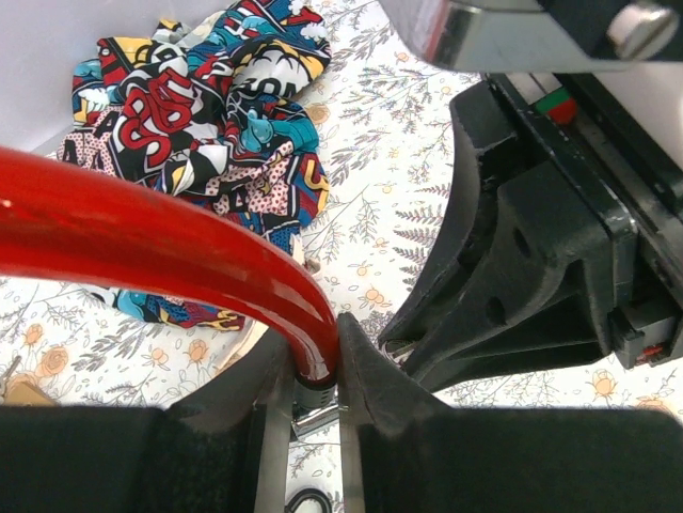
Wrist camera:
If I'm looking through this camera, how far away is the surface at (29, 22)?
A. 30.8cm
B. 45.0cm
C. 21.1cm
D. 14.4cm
B. 45.0cm
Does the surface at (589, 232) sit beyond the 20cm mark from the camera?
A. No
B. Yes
A. No
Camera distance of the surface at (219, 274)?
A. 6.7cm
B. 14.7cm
A. 6.7cm
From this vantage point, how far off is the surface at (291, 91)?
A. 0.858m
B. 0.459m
B. 0.459m
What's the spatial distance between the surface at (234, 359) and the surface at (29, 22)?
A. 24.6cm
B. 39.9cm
B. 39.9cm
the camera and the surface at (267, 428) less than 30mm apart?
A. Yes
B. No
B. No
